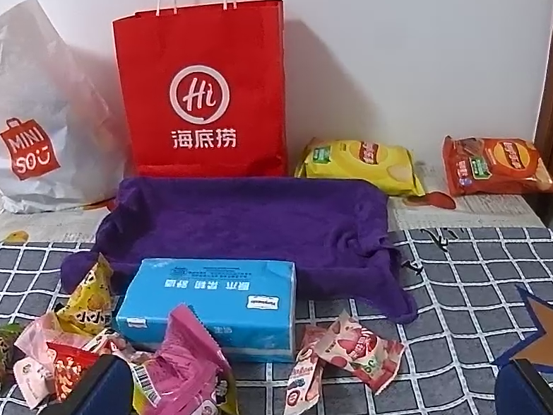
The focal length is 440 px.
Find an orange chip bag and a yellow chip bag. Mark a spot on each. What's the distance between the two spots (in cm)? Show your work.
Orange chip bag: at (476, 165), depth ≈ 66.2 cm
Yellow chip bag: at (385, 165), depth ≈ 65.0 cm
Offset across the image ≈ 15.2 cm
Depth offset = 66.2 - 65.0 = 1.2 cm
Total distance = √(offset across the image² + depth offset²) = √(15.2² + 1.2²) = 15.2 cm
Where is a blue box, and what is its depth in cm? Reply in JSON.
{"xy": [244, 299], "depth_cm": 37.2}
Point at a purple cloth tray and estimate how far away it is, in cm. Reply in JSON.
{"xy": [327, 225], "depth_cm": 56.4}
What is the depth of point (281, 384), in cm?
36.8
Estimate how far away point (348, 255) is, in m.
0.509
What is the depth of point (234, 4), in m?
0.522
